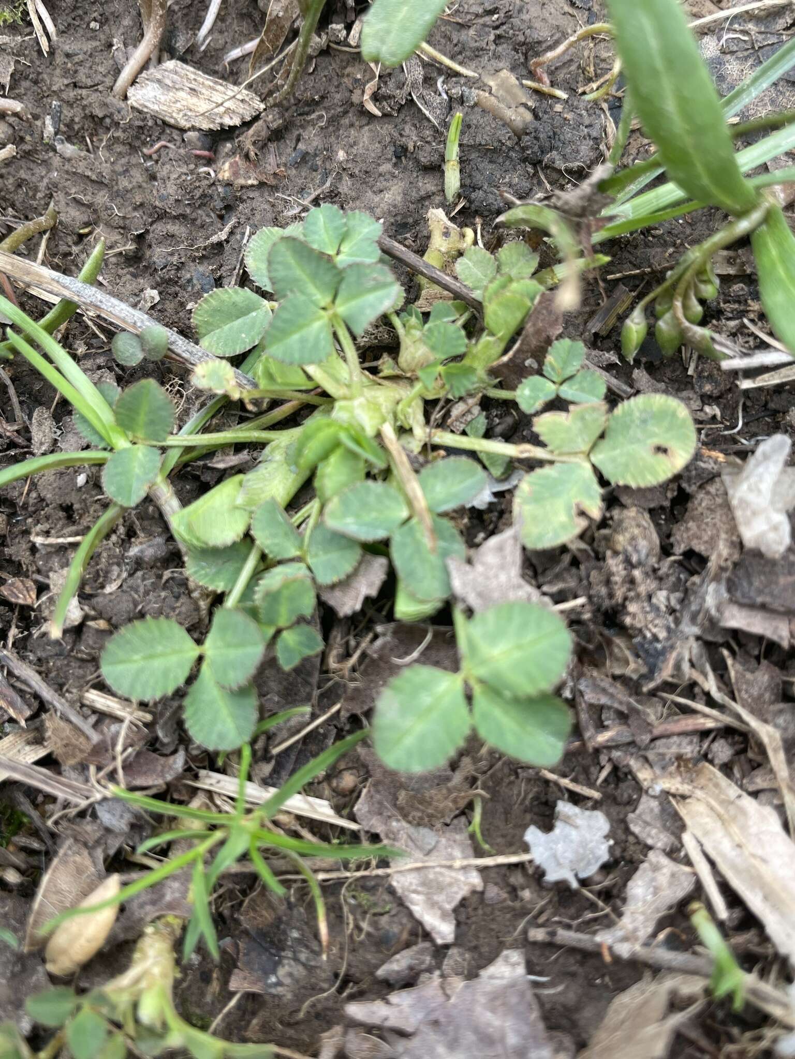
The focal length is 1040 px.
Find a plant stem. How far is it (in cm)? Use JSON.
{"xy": [498, 447], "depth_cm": 14.4}
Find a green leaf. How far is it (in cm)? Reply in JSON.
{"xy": [420, 719], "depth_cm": 12.6}
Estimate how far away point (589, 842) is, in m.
0.136
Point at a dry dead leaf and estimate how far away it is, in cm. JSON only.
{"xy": [650, 898], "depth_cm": 13.3}
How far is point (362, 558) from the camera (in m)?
0.140
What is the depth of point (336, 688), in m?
0.144
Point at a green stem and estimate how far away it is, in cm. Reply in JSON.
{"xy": [82, 564], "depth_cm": 14.5}
